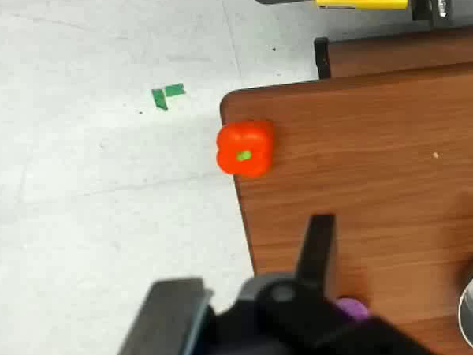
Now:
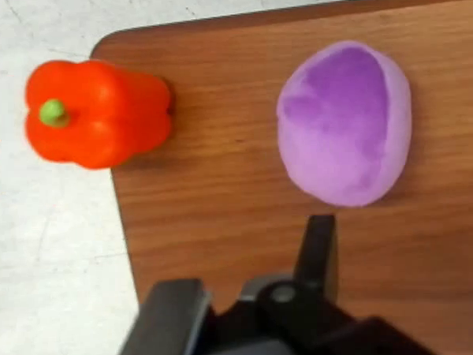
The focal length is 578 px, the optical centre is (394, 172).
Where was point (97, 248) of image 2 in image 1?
[76, 188]
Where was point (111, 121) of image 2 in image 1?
[262, 153]
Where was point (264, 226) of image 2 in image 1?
[321, 193]
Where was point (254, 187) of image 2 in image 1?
[316, 174]
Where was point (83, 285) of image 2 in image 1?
[65, 220]
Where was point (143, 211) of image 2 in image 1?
[254, 189]
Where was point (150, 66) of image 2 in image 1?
[258, 113]
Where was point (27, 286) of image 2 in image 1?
[10, 225]
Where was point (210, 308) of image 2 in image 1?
on the gripper
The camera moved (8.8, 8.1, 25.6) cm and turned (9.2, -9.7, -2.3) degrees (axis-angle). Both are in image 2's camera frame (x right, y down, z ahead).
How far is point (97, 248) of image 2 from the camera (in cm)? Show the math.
Same point in image 1: (76, 188)
Lens distortion: small
With the camera's turn undone = (76, 188) rotated by (-9.2, 9.7, 2.3) degrees = (188, 267)
Parallax in x = 188 - 97 = 91 px
Pixels from centre = 188 - 394 = -206 px
Depth = (focal length * move right - pixels from centre * move ahead) / parallax = (578 * 8.8 - (-206) * 25.6) / 91 = (5086.4 - (-5273.6)) / 91 = 10360 / 91 = 113.8 cm
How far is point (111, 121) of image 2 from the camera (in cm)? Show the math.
Same point in image 1: (262, 153)
Lens distortion: small
With the camera's turn undone = (262, 153) rotated by (-9.2, 9.7, 2.3) degrees = (361, 242)
Parallax in x = 361 - 111 = 250 px
Pixels from centre = 361 - 394 = -33 px
Depth = (focal length * move right - pixels from centre * move ahead) / parallax = (578 * 8.8 - (-33) * 25.6) / 250 = (5086.4 - (-844.8)) / 250 = 5931.2 / 250 = 23.7 cm
